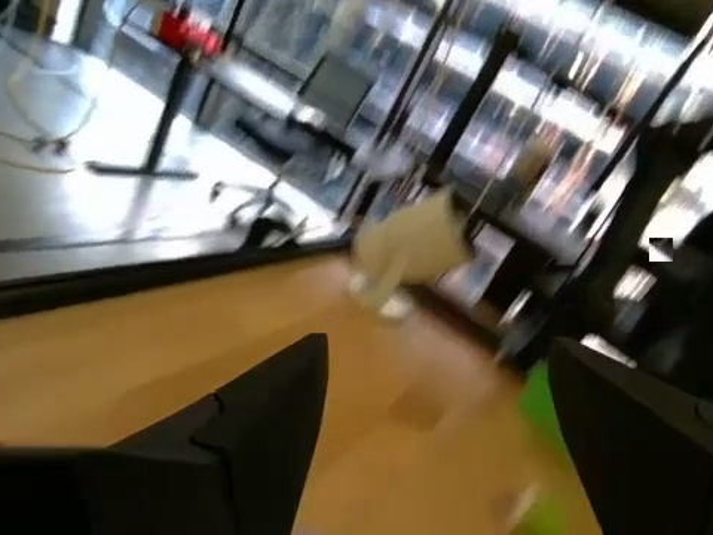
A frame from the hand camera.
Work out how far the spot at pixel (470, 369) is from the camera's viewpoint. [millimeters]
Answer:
Approx. 661 millimeters
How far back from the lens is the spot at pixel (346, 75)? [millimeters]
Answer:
Approx. 3067 millimeters
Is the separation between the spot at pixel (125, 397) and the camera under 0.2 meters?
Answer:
No
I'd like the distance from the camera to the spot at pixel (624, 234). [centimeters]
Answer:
Approx. 64.2 centimeters
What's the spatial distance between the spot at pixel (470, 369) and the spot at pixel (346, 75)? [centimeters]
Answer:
Approx. 277.2 centimeters
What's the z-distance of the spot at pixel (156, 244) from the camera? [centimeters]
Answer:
Approx. 237.5 centimeters
